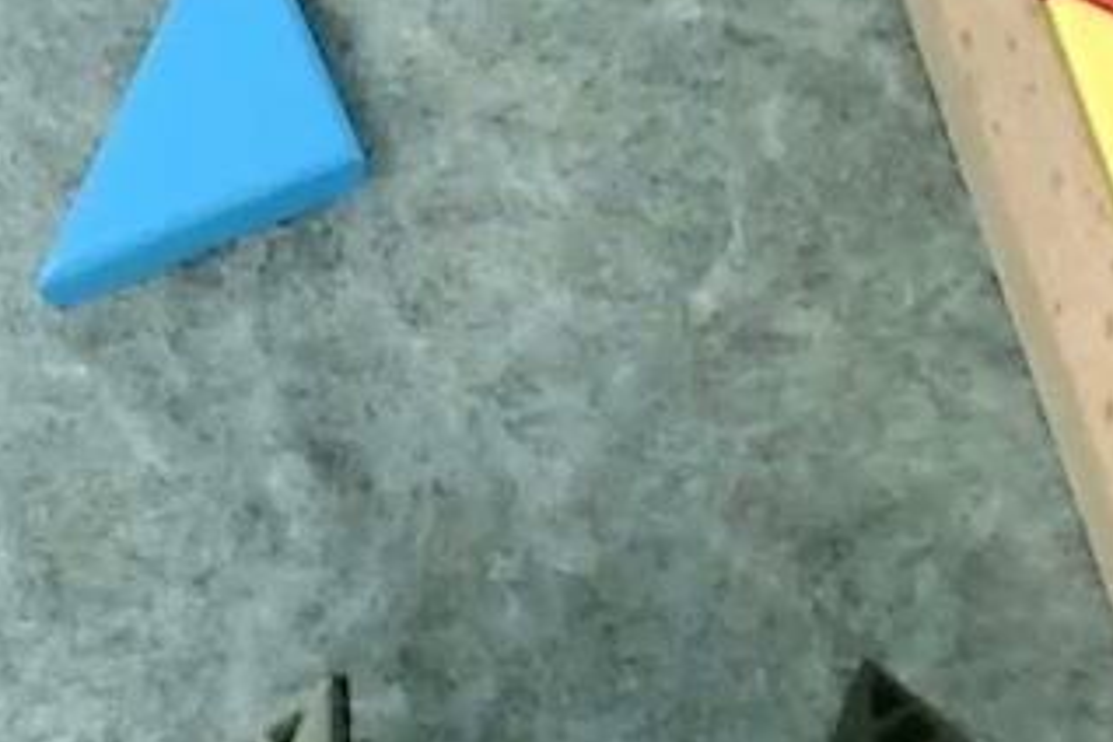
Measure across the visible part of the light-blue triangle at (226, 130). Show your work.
True span ~ 2.4 cm
Edge pixels: (130, 84), (351, 189)
Apparent span = sqrt((351 - 130)**2 + (189 - 84)**2) = 245 px
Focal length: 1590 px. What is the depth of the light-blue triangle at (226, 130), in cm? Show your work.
Distance = focal length * true span / apparent span = 1590 * 2.4 / 245 = 15.6 cm
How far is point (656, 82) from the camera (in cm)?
15.5
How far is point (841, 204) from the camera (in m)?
0.15
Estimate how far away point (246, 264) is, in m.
0.15
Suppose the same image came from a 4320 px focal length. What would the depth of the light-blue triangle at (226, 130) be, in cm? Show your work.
Distance = focal length * true span / apparent span = 4320 * 2.4 / 245 = 42.3 cm
